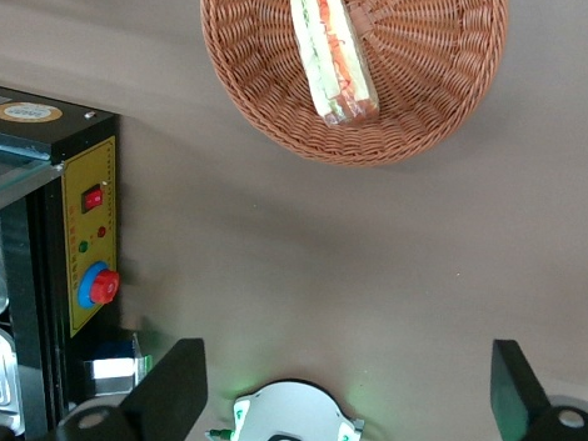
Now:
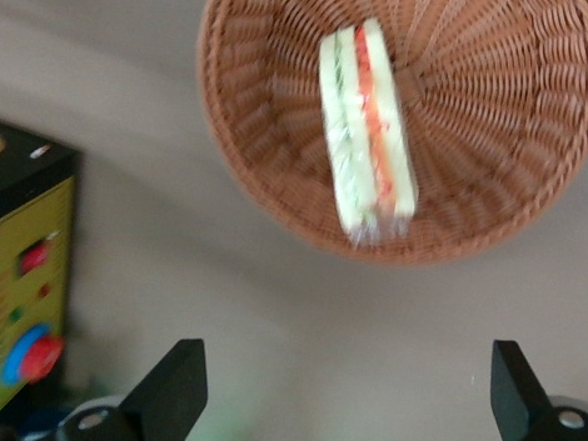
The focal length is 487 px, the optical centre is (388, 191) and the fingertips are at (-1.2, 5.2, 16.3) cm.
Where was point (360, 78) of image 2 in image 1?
[321, 12]
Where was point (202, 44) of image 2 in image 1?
[203, 5]
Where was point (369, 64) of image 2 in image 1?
[326, 1]
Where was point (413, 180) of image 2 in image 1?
[369, 82]
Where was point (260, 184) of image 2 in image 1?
[259, 113]
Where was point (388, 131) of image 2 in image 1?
[344, 45]
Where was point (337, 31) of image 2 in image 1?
out of view
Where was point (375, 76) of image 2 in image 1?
[331, 8]
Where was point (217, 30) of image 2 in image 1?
out of view
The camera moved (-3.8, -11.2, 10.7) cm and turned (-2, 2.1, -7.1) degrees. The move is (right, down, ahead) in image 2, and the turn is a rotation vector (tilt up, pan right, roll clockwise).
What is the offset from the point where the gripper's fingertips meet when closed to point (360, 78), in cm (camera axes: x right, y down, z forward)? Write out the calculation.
Match in image 1: (321, 12)
Lens distortion: small
With the camera's turn undone = (321, 12) rotated by (2, -2.1, 7.1) degrees = (326, -17)
Disparity in y = -17 - 78 = -95 px
Pixels from centre = -17 - 191 = -208 px
Depth = (focal length · move down - pixels from centre · move ahead) / disparity = (487 · (-11.2) - (-208) · 10.7) / (-95) = (-5454.4 - (-2225.6)) / (-95) = -3228.8 / (-95) = 34.0 cm
Right of the camera = (x - centre x) · depth / focal length = (360 - 388) · 34.0 / 487 = -2.0 cm
Down from the camera = (y - centre y) · depth / focal length = (78 - 191) · 34.0 / 487 = -7.9 cm
Offset = (right, down, depth) - fingertips = (-2.0, -7.9, 34.0) - (-1.2, 5.2, 16.3) = (-0.8, -13.1, 17.7) cm
Between the fingers? no
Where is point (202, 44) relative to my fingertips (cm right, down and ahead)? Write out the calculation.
Match in image 1: (203, 5)
Lens distortion: small
With the camera's turn undone = (203, 5) rotated by (2, -2.1, 7.1) degrees = (206, -41)
Disparity in y = -41 - 44 = -85 px
Pixels from centre = -41 - 191 = -232 px
Depth = (focal length · move down - pixels from centre · move ahead) / disparity = (487 · (-11.2) - (-232) · 10.7) / (-85) = (-5454.4 - (-2482.4)) / (-85) = -2972 / (-85) = 35.0 cm
Right of the camera ≈ -13.5 cm
Down from the camera ≈ -10.6 cm
Offset = (right, down, depth) - fingertips = (-13.5, -10.6, 35.0) - (-1.2, 5.2, 16.3) = (-12.3, -15.8, 18.7) cm
Between the fingers? no
